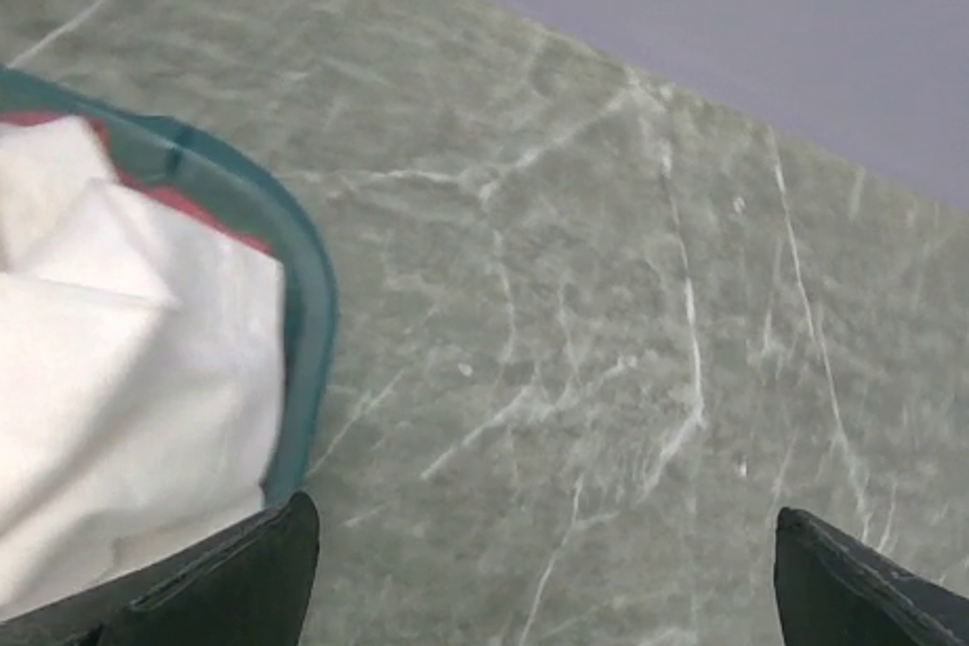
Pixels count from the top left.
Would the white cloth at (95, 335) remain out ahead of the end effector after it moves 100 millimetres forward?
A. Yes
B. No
B
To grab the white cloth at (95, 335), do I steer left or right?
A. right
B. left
B
